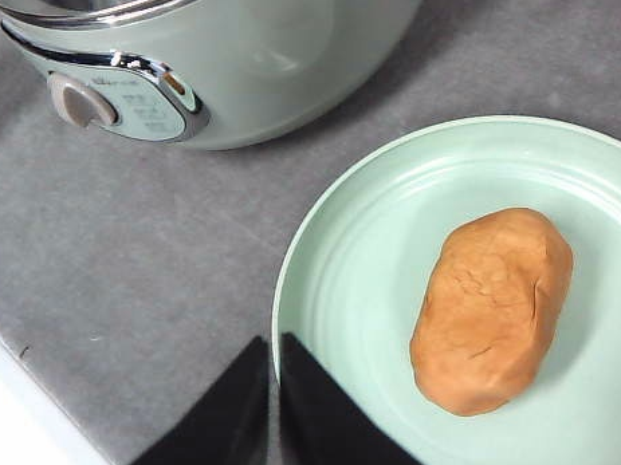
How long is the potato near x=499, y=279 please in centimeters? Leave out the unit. 8.8
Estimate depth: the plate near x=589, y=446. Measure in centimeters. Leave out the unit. 25.2
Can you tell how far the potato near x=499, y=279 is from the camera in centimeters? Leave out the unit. 23.7
